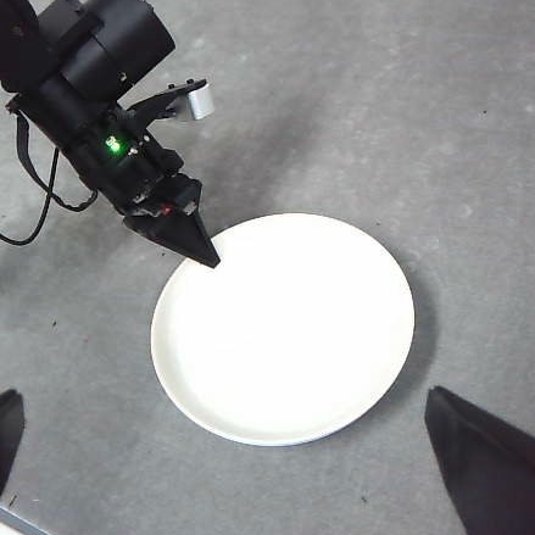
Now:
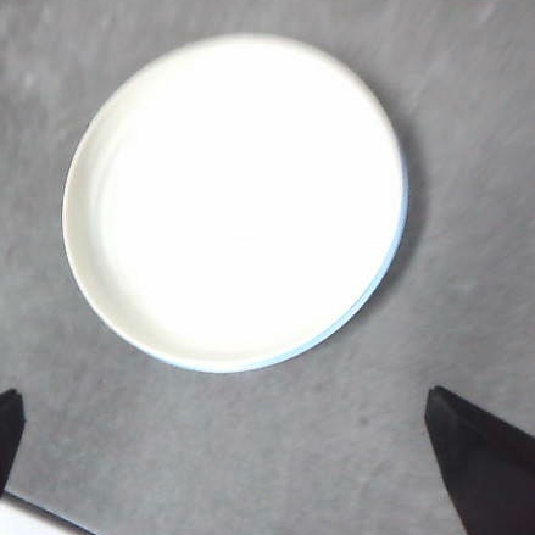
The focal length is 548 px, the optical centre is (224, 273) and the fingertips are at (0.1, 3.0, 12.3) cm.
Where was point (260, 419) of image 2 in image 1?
[280, 492]
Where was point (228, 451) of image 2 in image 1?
[252, 517]
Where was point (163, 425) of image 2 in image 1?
[200, 492]
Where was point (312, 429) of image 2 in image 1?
[322, 503]
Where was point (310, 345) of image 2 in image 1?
[328, 433]
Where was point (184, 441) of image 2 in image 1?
[216, 506]
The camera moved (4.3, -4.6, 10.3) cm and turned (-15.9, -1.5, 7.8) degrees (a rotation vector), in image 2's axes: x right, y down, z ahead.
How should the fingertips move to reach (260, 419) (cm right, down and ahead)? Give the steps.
Match in image 1: (280, 492)
Lens distortion: small
With the camera's turn undone = (280, 492) rotated by (15.9, 1.5, -7.8) degrees = (308, 321)
Disparity in y = 321 - 419 = -98 px
Pixels from centre = 321 - 273 = 48 px
Depth = (focal length · move down - pixels from centre · move ahead) / disparity = (548 · (-4.6) - 48 · 10.3) / (-98) = (-2520.8 - 494.4) / (-98) = -3015.2 / (-98) = 30.8 cm
Right of the camera = (x - centre x) · depth / focal length = (260 - 224) · 30.8 / 548 = 2.0 cm
Down from the camera = (y - centre y) · depth / focal length = (419 - 273) · 30.8 / 548 = 8.2 cm
Offset = (right, down, depth) - fingertips = (2.0, 8.2, 30.8) - (0.1, 3.0, 12.3) = (1.9, 5.2, 18.5) cm
Between the fingers? no
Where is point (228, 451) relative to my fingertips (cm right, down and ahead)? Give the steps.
Match in image 1: (252, 517)
Lens distortion: small
With the camera's turn undone = (252, 517) rotated by (15.9, 1.5, -7.8) degrees = (284, 345)
Disparity in y = 345 - 451 = -106 px
Pixels from centre = 345 - 273 = 72 px
Depth = (focal length · move down - pixels from centre · move ahead) / disparity = (548 · (-4.6) - 72 · 10.3) / (-106) = (-2520.8 - 741.6) / (-106) = -3262.4 / (-106) = 30.8 cm
Right of the camera = (x - centre x) · depth / focal length = (228 - 224) · 30.8 / 548 = 0.2 cm
Down from the camera = (y - centre y) · depth / focal length = (451 - 273) · 30.8 / 548 = 10.0 cm
Offset = (right, down, depth) - fingertips = (0.2, 10.0, 30.8) - (0.1, 3.0, 12.3) = (0.1, 7.0, 18.5) cm
Between the fingers? no
